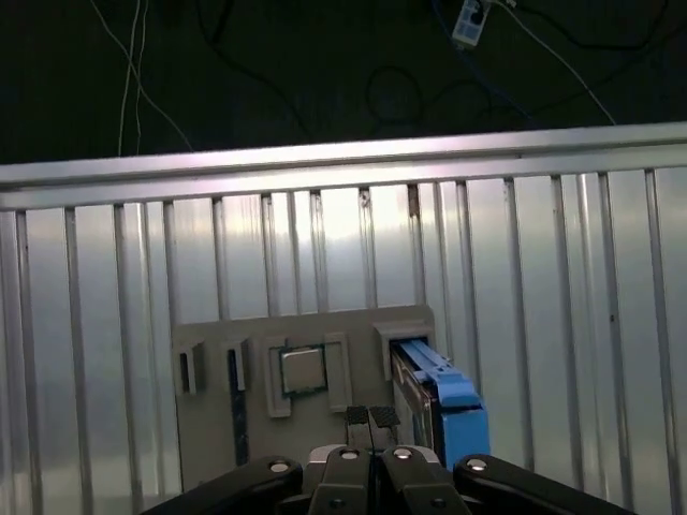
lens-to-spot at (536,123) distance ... 46.9 inches.
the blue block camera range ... 7.2 inches.
